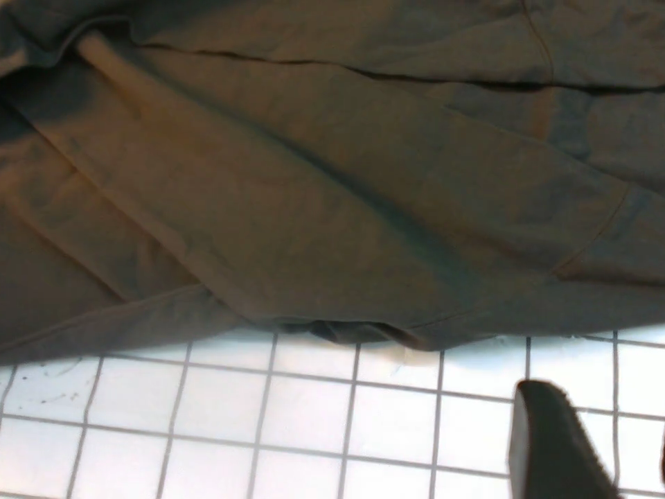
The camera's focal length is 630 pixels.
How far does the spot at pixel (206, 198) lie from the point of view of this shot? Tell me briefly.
Roughly 38.3 centimeters.
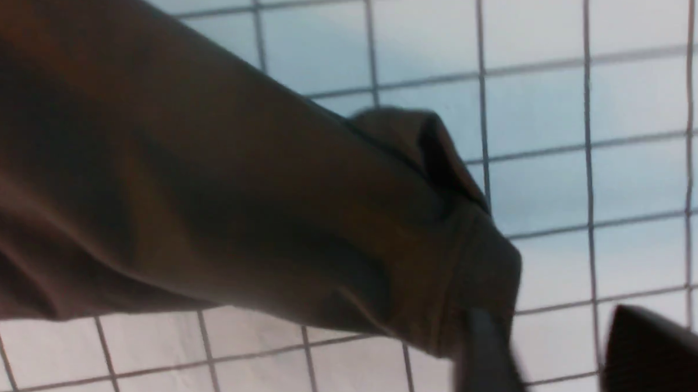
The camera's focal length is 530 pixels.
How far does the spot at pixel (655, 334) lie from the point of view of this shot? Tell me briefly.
Roughly 9.6 centimeters.
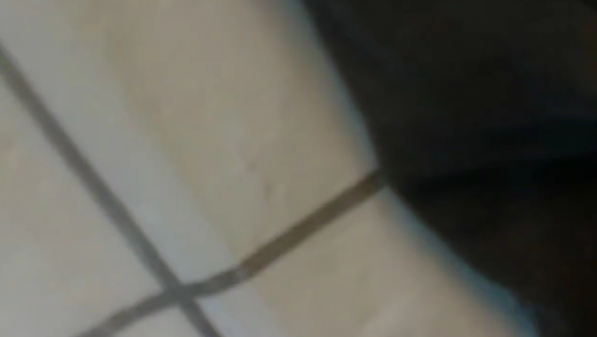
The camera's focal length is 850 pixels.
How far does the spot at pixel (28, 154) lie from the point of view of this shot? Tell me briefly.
Roughly 9.2 centimeters.
